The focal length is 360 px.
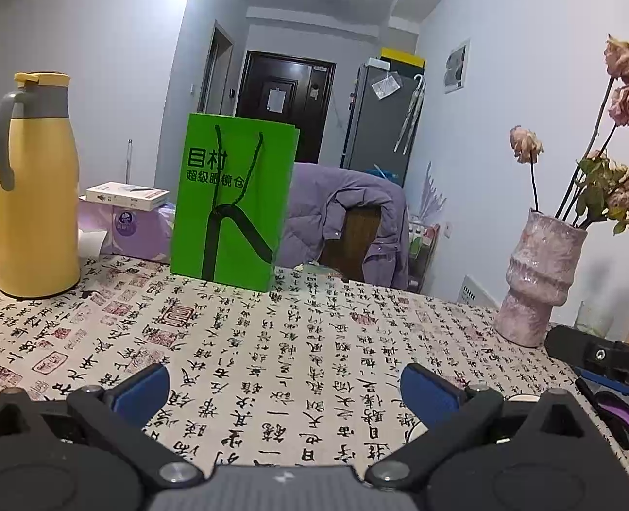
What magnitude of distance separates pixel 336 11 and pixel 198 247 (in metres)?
4.427

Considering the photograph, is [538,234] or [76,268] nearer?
[76,268]

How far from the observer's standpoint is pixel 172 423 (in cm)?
28.3

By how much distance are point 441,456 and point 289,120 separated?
197.84 inches

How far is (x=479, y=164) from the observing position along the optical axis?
1.698 meters

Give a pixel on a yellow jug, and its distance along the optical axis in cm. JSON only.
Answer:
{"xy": [35, 187], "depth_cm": 36.2}

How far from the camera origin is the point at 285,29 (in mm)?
4275

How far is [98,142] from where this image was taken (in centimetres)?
249.7

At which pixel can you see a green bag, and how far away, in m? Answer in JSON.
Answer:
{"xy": [234, 207], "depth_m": 0.562}

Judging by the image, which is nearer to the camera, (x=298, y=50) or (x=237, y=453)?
(x=237, y=453)

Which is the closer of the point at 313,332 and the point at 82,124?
the point at 313,332

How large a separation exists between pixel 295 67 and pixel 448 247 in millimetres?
3715

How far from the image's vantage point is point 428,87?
9.074ft

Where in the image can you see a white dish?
(416, 433)

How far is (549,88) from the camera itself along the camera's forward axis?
1.082 meters

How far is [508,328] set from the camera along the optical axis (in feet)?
2.014

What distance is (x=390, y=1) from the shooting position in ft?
10.338

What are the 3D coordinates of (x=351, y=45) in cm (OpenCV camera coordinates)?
(55.6, -286.2, 435.7)

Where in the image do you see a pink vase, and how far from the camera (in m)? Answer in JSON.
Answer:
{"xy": [540, 275], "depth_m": 0.557}

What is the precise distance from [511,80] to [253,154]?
1.495m

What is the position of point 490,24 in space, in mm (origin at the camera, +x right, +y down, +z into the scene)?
(1029, -1330, 1588)
